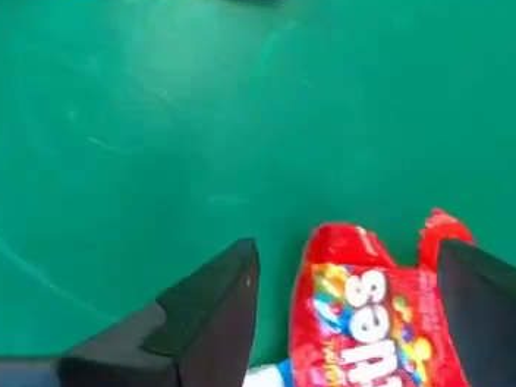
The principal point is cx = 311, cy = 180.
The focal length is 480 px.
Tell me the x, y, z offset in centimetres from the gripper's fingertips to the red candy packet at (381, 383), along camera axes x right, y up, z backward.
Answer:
[0.8, -3.4, -1.4]
